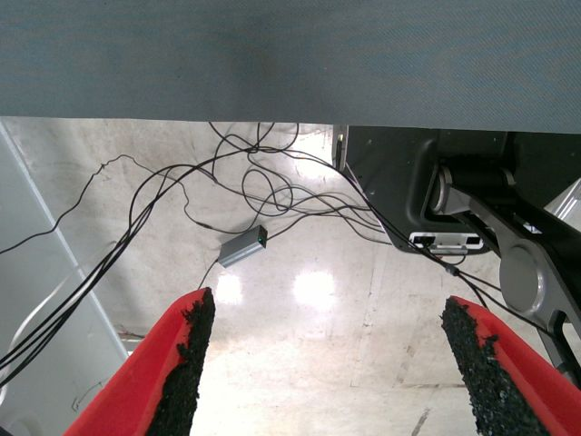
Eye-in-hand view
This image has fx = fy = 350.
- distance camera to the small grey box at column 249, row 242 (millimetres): 1356
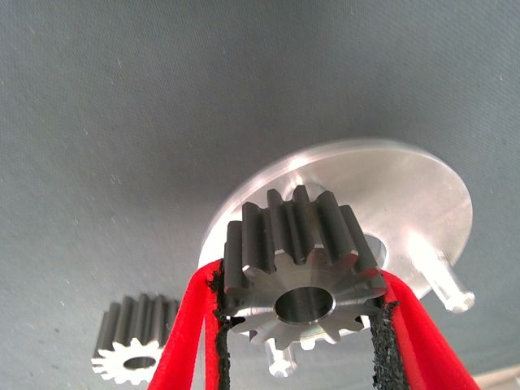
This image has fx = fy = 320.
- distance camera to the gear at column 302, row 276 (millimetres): 75
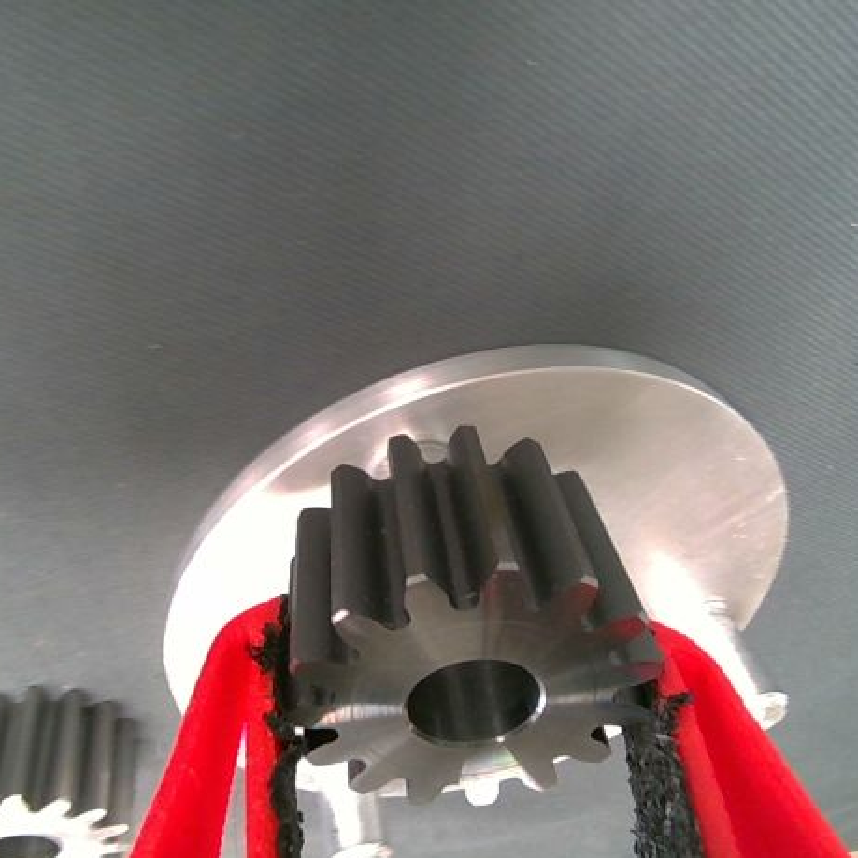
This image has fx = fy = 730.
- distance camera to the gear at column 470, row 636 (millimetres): 76
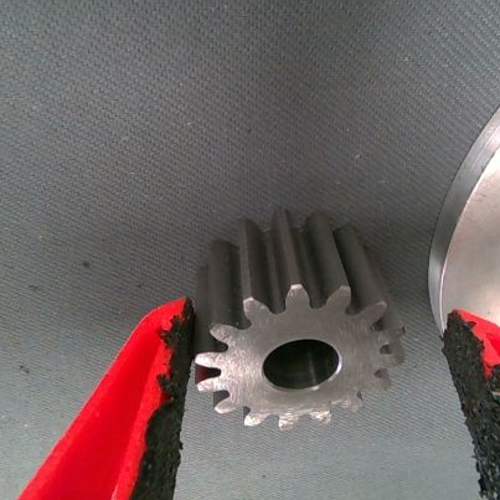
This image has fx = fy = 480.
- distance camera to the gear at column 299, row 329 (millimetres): 88
